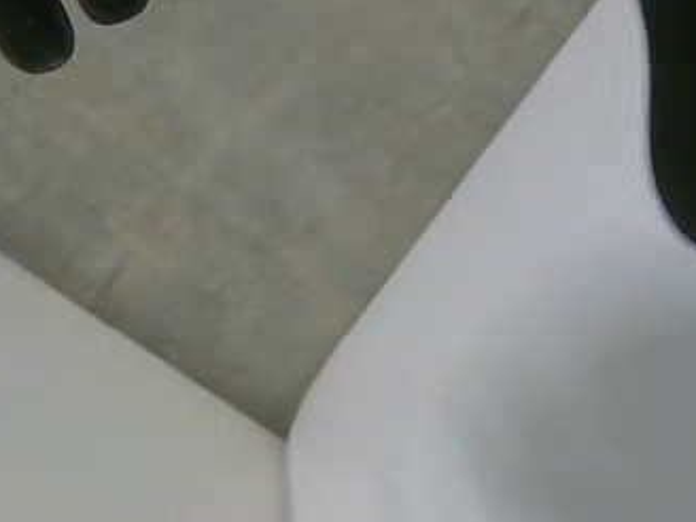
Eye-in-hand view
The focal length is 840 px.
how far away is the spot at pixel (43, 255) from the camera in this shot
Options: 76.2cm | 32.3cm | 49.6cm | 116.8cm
49.6cm
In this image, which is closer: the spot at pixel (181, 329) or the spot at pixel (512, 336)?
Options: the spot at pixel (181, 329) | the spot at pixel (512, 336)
the spot at pixel (512, 336)
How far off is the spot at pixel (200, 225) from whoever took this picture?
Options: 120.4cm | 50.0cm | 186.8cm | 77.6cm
50.0cm
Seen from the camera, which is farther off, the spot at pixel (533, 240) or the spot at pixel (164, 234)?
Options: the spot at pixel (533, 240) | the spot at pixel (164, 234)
the spot at pixel (164, 234)
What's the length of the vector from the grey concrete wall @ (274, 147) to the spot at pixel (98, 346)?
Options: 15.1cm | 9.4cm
15.1cm
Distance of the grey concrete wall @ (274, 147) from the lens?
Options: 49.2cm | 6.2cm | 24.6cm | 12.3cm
49.2cm
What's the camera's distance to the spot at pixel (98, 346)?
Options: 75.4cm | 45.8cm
45.8cm
